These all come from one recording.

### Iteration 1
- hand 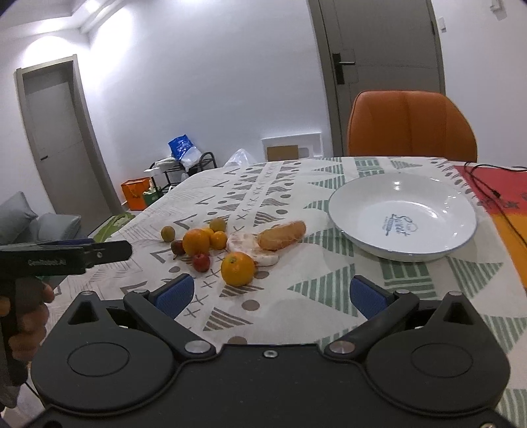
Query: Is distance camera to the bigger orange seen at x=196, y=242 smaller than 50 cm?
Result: yes
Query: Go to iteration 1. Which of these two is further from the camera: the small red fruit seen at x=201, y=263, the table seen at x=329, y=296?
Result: small red fruit
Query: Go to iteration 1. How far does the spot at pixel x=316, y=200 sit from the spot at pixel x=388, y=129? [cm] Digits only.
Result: 51.2

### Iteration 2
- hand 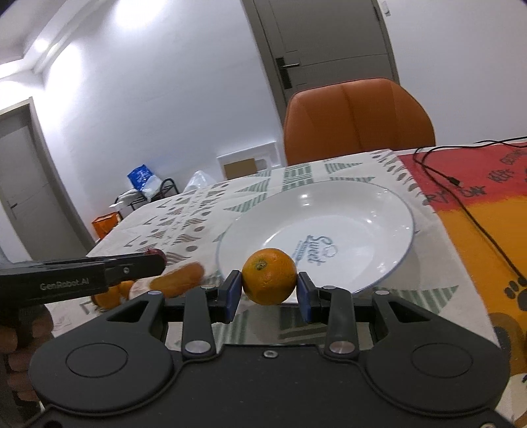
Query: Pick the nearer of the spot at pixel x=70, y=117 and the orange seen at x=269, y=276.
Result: orange seen at x=269, y=276
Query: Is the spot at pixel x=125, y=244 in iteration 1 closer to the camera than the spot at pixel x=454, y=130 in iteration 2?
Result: yes
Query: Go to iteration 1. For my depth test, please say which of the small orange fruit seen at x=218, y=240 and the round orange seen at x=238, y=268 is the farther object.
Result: small orange fruit
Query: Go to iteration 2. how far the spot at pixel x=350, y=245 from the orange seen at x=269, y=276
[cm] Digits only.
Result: 16.0
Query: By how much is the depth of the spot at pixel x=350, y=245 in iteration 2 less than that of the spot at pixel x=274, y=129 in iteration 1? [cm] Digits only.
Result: 155.7
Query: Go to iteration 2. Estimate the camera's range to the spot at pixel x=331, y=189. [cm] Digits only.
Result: 32.3
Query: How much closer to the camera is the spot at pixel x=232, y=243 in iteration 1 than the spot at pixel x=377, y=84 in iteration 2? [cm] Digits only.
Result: 34.2
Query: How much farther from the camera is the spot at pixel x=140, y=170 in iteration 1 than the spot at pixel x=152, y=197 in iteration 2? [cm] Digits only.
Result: 52.7
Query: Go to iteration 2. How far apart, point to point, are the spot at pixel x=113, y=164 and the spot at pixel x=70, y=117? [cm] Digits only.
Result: 81.6
